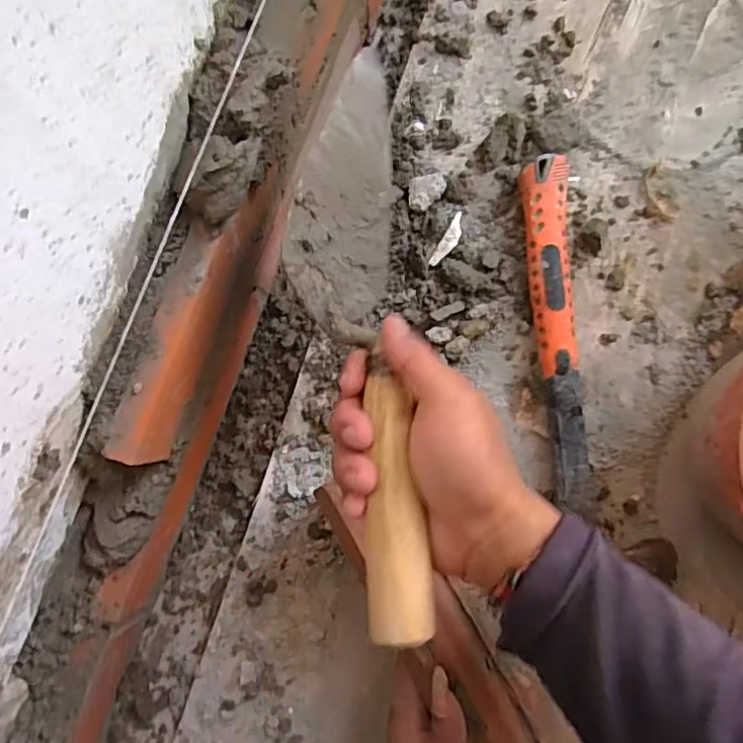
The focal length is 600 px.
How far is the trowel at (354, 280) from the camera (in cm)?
32.4
